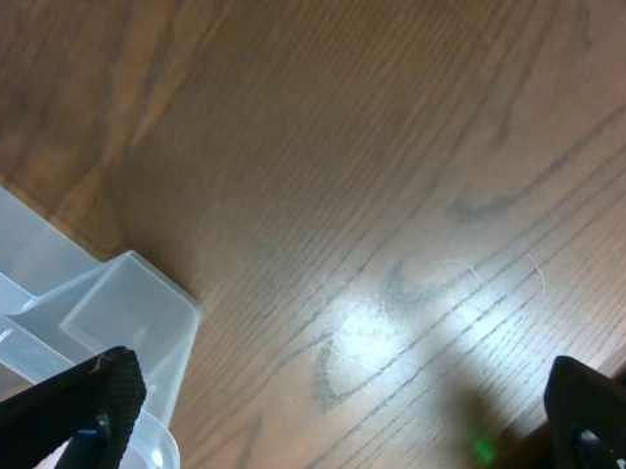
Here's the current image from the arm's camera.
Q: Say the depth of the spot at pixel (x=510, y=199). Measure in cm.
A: 27.4
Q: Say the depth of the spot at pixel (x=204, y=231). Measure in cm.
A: 28.1
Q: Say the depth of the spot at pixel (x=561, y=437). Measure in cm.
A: 8.3
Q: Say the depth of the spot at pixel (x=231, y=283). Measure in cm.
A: 29.1
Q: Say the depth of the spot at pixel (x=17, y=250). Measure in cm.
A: 28.2
